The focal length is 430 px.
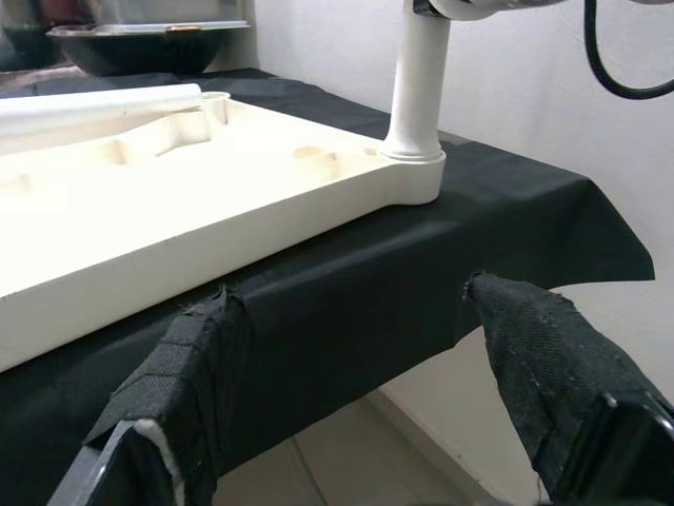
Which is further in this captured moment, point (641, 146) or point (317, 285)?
point (641, 146)

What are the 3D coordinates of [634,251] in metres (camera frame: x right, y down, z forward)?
(0.265, -0.001, 0.382)

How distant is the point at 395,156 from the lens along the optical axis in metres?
0.323

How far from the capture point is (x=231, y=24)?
817 millimetres

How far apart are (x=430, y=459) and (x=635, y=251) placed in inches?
24.69

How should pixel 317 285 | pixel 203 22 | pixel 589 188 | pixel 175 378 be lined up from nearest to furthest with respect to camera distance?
pixel 175 378 → pixel 317 285 → pixel 589 188 → pixel 203 22

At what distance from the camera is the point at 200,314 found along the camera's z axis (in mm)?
84

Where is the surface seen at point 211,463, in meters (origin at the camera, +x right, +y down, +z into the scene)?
(-0.023, 0.038, 0.076)

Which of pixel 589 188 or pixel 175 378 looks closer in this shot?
pixel 175 378

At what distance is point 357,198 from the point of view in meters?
0.293

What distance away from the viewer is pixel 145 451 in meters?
0.060

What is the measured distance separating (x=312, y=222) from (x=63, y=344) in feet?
0.485

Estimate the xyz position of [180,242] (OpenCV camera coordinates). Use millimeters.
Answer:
(-80, -5, 210)

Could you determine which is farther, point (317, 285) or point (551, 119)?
point (551, 119)

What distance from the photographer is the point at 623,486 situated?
61 mm

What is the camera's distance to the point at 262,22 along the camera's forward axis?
90.4cm

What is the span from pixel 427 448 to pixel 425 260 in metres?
0.687

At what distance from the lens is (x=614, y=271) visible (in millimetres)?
391

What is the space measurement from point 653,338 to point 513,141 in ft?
0.832

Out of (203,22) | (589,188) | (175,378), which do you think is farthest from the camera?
(203,22)

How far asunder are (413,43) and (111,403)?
294 mm

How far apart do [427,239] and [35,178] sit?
322mm

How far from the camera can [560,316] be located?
0.248ft
